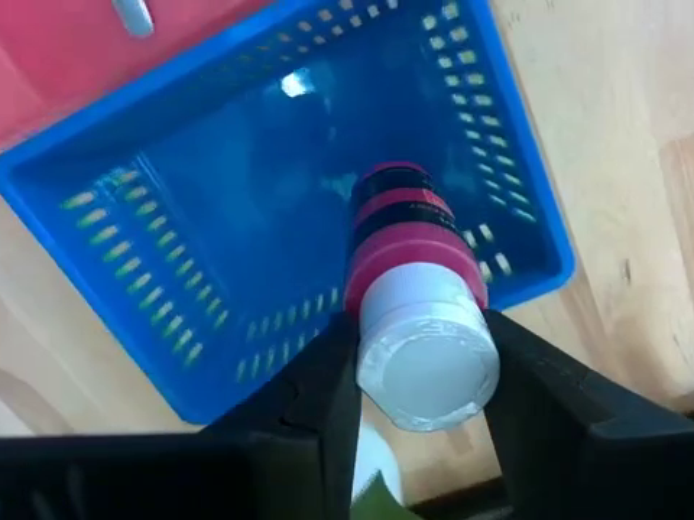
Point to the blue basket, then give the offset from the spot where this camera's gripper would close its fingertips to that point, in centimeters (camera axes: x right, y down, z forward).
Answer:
[142,217], offset (-10.2, -3.5, 8.9)

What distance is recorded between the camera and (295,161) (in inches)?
7.95

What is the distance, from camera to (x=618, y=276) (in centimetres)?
21.6

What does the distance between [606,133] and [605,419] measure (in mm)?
170

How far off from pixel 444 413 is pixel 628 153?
0.537ft

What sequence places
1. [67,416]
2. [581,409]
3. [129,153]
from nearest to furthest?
[581,409] < [129,153] < [67,416]

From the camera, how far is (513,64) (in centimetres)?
18.3

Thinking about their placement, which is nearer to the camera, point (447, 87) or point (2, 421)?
point (447, 87)

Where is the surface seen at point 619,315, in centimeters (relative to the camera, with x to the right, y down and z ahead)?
(13.6, 2.8, 22.3)

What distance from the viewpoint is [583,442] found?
59 mm

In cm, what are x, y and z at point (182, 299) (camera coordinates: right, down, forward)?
(-6.7, 1.6, 19.9)

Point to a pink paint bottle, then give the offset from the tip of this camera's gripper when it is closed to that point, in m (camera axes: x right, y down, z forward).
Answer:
(408,233), offset (-0.004, -0.024, 0.004)

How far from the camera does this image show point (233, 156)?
0.204 meters

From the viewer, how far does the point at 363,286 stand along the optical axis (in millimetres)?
109

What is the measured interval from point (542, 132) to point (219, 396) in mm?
169

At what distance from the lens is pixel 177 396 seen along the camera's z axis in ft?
0.582

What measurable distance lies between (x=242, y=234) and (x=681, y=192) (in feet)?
0.651

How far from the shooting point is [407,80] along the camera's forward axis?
186 mm

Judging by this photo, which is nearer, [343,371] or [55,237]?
[343,371]
